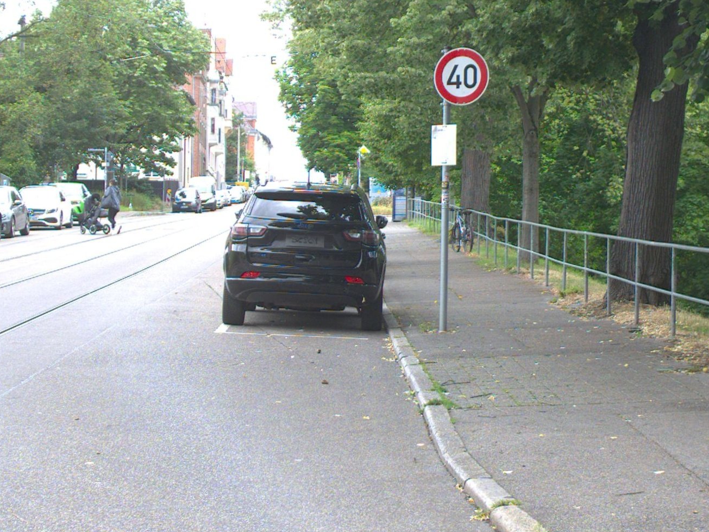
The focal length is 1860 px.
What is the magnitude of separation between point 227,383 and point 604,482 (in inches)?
226

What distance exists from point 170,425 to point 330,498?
2.95 metres

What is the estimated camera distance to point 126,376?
584 inches

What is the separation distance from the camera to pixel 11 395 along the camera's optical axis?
13.4 metres

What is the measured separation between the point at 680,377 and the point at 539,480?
189 inches

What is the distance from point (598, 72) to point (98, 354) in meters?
8.31

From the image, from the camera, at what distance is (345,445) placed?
1125 cm

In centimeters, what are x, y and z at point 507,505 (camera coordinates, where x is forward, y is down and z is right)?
(893, 114, 73)

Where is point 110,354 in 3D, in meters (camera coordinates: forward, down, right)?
(16.70, 0.79, -2.19)

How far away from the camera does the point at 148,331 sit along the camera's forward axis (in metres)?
19.3

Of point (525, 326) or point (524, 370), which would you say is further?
point (525, 326)

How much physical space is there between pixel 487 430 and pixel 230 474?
7.26 feet

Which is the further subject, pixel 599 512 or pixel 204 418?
pixel 204 418

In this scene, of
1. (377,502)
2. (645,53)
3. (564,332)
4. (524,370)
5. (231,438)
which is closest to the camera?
(377,502)

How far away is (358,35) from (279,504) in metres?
26.9

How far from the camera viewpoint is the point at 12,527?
8305 millimetres

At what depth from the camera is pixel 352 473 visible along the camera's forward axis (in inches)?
398

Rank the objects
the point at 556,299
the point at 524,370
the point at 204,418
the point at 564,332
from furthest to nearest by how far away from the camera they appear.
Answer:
the point at 556,299, the point at 564,332, the point at 524,370, the point at 204,418

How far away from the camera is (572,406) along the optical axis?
1270 centimetres

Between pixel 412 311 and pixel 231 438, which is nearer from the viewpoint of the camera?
pixel 231 438

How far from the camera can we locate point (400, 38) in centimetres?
3422

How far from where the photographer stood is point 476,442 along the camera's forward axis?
11131 mm

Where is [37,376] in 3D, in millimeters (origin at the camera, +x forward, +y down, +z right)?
(14599, 865, -2492)
